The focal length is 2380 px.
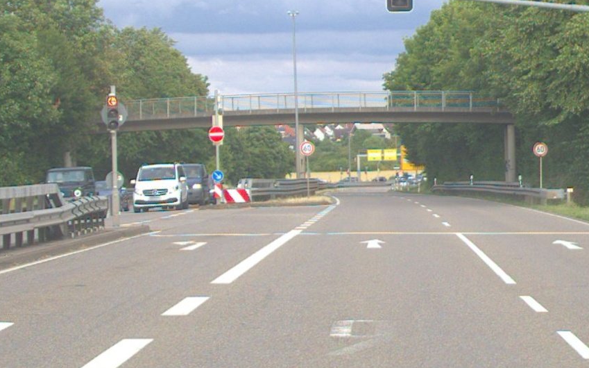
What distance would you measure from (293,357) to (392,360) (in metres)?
0.80

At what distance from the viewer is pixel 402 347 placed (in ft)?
61.7

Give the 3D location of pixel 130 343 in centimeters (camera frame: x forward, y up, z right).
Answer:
(1944, -129, -133)

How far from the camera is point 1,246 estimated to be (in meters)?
37.5

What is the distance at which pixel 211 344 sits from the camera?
19.6m

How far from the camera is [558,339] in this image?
775 inches

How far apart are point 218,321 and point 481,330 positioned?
2.78 metres

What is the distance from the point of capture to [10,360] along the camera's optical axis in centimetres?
1837

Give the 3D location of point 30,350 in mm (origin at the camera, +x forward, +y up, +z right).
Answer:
(19128, -1327, -2112)

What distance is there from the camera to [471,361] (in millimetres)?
17748

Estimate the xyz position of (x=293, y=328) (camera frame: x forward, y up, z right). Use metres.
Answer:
(21.12, -1.28, -0.01)

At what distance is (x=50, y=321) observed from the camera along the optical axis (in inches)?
884

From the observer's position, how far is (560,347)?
18.8 metres

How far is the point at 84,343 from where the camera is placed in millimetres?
19774
